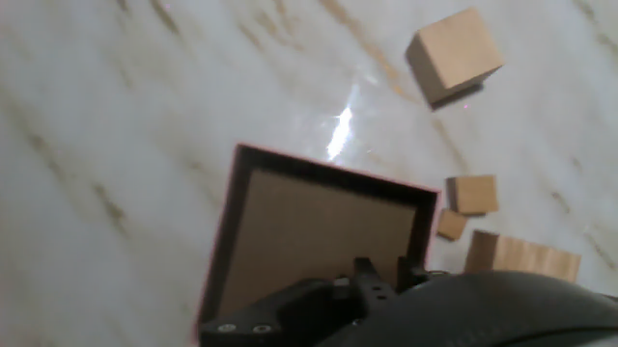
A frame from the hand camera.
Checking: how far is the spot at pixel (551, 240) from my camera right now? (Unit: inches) 14.4 in
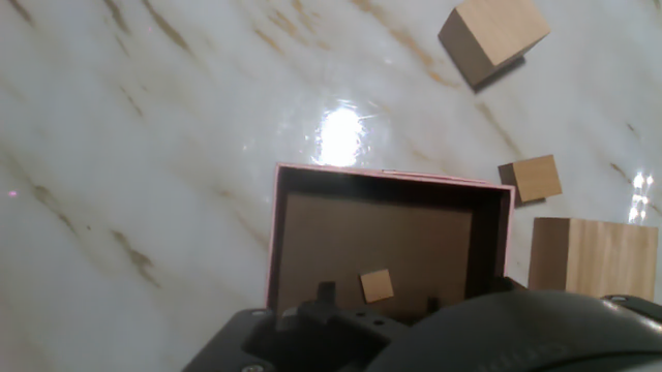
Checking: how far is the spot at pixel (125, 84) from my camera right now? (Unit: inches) 14.3 in
